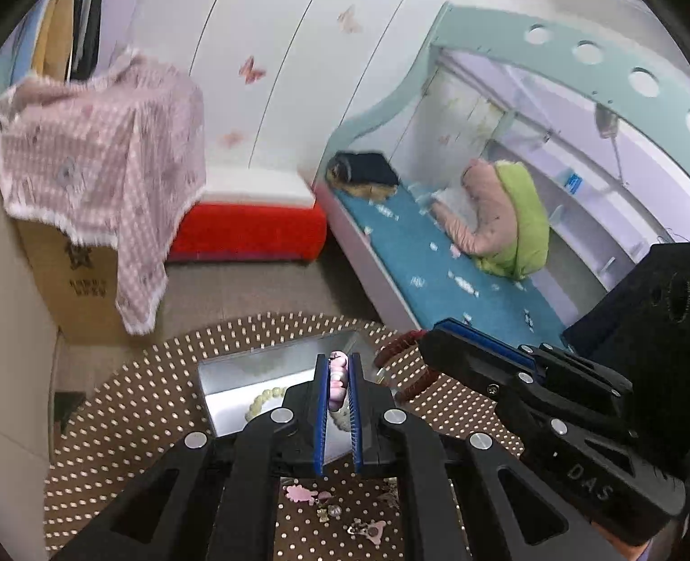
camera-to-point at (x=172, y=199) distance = 0.805 m
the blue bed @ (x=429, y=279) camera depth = 1.051 m
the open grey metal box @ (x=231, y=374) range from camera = 0.196 m
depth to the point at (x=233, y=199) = 1.072 m
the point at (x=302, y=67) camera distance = 1.010 m
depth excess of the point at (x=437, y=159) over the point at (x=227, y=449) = 1.629 m
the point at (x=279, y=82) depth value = 1.032 m
